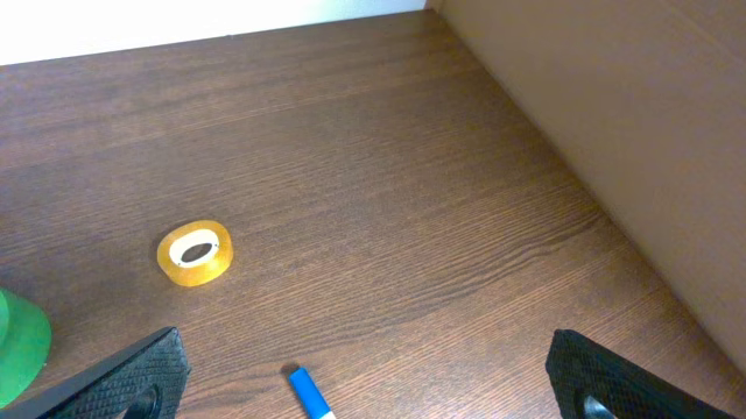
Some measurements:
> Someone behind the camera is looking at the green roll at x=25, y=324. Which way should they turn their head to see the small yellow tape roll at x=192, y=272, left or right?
right
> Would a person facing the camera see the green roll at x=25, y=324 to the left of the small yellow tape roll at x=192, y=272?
no
